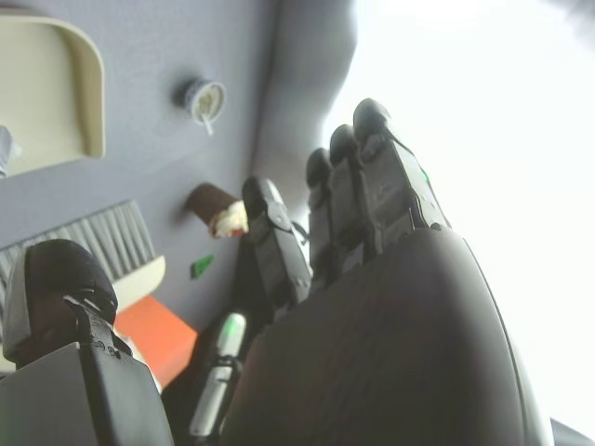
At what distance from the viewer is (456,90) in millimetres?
275

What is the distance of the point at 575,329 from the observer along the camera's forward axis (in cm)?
40.7

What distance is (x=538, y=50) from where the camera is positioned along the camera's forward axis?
221mm

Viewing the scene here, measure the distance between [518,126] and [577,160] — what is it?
5.9cm

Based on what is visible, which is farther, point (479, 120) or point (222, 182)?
point (222, 182)

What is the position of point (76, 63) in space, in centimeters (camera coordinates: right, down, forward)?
(-14.8, -10.7, 18.4)

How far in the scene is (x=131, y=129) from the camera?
0.830 ft

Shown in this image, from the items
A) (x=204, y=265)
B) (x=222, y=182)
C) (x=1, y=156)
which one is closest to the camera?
(x=1, y=156)

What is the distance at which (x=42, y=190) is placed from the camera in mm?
214

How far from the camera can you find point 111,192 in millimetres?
271

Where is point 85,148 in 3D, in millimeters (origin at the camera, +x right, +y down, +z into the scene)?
(-174, -66, 226)

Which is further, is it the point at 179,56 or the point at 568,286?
the point at 568,286

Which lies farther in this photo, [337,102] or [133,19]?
[337,102]

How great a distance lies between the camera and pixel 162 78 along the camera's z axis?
249mm

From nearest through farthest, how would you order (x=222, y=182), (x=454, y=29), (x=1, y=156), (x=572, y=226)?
(x=1, y=156) → (x=454, y=29) → (x=572, y=226) → (x=222, y=182)

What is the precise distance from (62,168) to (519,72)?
353 millimetres

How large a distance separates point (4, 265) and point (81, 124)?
4.34 inches

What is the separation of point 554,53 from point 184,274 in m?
0.508

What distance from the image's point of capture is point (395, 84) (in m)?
0.305

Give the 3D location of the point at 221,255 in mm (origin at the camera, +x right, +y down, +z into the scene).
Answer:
(-180, 35, 571)

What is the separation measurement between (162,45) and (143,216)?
171mm

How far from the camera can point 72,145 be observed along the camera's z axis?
0.217m

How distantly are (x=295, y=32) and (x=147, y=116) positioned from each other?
6.97 inches
